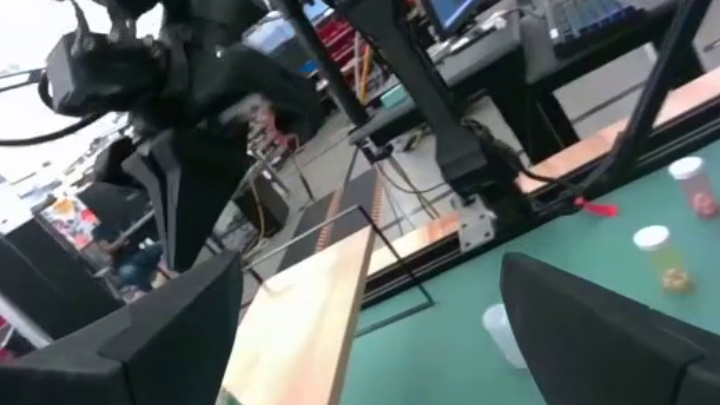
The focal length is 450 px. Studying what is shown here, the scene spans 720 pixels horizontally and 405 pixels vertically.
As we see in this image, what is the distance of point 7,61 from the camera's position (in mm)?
3070

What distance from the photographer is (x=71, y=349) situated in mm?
60

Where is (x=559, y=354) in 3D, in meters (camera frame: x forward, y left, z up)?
(0.087, -0.037, -0.029)

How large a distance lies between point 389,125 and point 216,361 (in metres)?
1.032

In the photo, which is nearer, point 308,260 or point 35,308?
point 308,260

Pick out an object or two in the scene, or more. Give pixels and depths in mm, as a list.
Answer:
- small white-capped bottles (670,256): 404 mm

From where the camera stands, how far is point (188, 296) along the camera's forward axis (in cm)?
7.8

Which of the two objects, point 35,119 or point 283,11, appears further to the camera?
point 35,119

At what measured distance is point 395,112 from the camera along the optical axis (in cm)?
108.3

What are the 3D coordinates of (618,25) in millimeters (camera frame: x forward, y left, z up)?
(830, -470, 323)

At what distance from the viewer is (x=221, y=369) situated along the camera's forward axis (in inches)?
3.63

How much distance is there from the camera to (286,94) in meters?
0.228

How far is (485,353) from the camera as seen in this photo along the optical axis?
498mm

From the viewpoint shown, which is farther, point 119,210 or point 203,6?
point 119,210

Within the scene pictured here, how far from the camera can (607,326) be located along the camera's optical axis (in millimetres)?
74

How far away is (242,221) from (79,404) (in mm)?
4469

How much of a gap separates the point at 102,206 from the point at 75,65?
13.405 feet

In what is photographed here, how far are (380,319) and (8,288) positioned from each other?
461.7 centimetres
